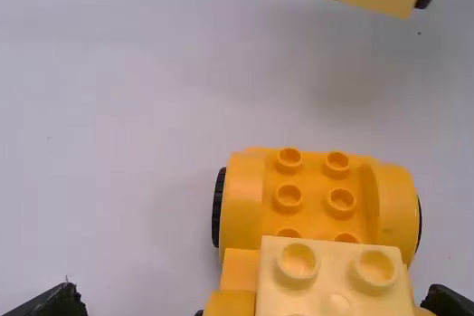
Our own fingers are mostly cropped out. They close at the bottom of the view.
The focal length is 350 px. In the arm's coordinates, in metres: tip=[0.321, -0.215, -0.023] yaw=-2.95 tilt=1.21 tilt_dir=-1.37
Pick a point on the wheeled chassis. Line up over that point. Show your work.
Wheeled chassis: pixel (313, 196)
Going straight down, the gripper lands at: (250, 304)
Gap right in the picture: about 0.020 m
Gap up in the picture: about 0.031 m
Picture right, in the arm's axes = (cos(yaw), sin(yaw)) = (cos(-2.95), sin(-2.95)) = (-0.982, -0.190)
Picture up, in the arm's axes = (-sin(yaw), cos(yaw)) = (0.190, -0.982)
Move = gap right * picture right + gap up * picture up = 0.020 * (-0.982, -0.190) + 0.031 * (0.190, -0.982) = (-0.014, -0.034) m
New position = tip + move = (0.321, -0.215) + (-0.014, -0.034) = (0.307, -0.249) m
Distance to move = sqrt((-0.014)^2 + (-0.034)^2) = 0.037 m
Already lined up (within 0.02 m)? 0.037 >= 0.02, so no
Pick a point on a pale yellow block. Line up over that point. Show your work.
Pale yellow block: pixel (336, 309)
Going straight down, the gripper lands at: (250, 304)
Gap right in the picture: about 0.017 m
Gap up in the picture: about -0.010 m
Picture right, in the arm's axes = (cos(yaw), sin(yaw)) = (cos(-2.95), sin(-2.95)) = (-0.982, -0.190)
Picture up, in the arm's axes = (-sin(yaw), cos(yaw)) = (0.190, -0.982)
Move = gap right * picture right + gap up * picture up = 0.017 * (-0.982, -0.190) + (-0.010) * (0.190, -0.982) = (-0.019, 0.007) m
New position = tip + move = (0.321, -0.215) + (-0.019, 0.007) = (0.302, -0.208) m
Distance to move = sqrt((-0.019)^2 + 0.007^2) = 0.02025 m
Already lined up (within 0.02 m)? 0.02025 >= 0.02, so no
